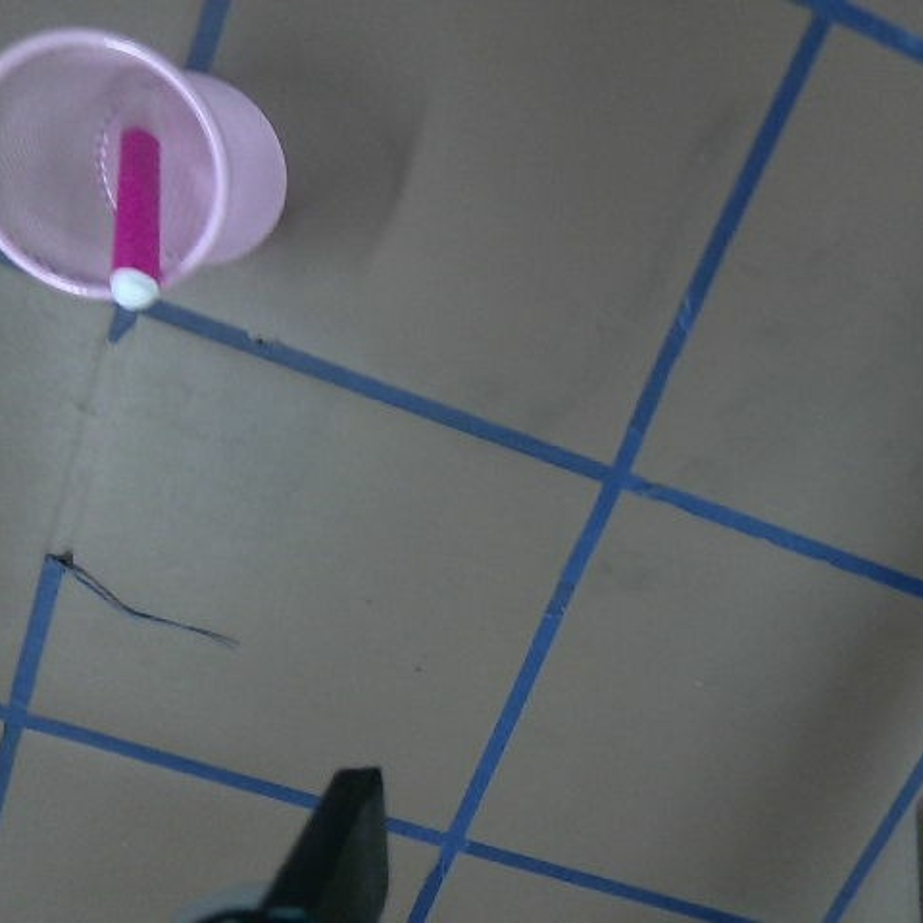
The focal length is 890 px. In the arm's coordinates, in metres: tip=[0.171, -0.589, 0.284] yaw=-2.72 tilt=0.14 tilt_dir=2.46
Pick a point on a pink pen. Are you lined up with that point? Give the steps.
Pink pen: pixel (139, 249)
Where the gripper would land: (570, 437)
Offset right in the image ≈ -0.154 m
Offset up in the image ≈ 0.096 m
Image right, in the arm's axes = (cos(yaw), sin(yaw)) = (cos(-2.72), sin(-2.72)) = (-0.912, -0.409)
Image up, in the arm's axes = (-sin(yaw), cos(yaw)) = (0.409, -0.912)
Move = offset right * image right + offset up * image up = -0.154 * (-0.912, -0.409) + 0.096 * (0.409, -0.912) = (0.180, -0.025) m
New position = tip + move = (0.171, -0.589) + (0.180, -0.025) = (0.351, -0.614) m
Distance to move = sqrt(0.180^2 + (-0.025)^2) = 0.182 m
Lined up (within 0.02 m)? 0.182 >= 0.02, so no
